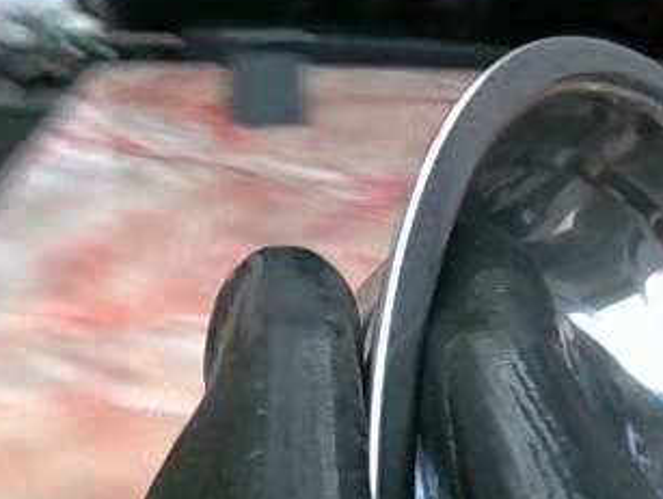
Q1. Any idea how far the surface at [547, 392] is from the surface at [499, 72]? A rough figure will do. Say it as you would aloud.
A1. Five centimetres

Q2. What distance separates the surface at [117, 249] from the camera? A rough figure will do. Say it as you would aloud.
A2. Fifty-two centimetres

Q3. how far apart the surface at [11, 353] and the surface at [130, 156]
A rough figure will do. Say it as you would aloud.
A3. Thirty centimetres

Q4. I want to know how far the surface at [305, 182] is from the surface at [117, 249]. A rough figure will do. Say it as you would aloud.
A4. Seventeen centimetres

Q5. What is the distance between the camera and the surface at [305, 182]? A rough figure will do. Say it as you would aloud.
A5. Sixty-four centimetres

Q6. Depth reading at the surface at [130, 156]? A rough figure will do. Say it as you would aloud.
A6. Sixty-nine centimetres

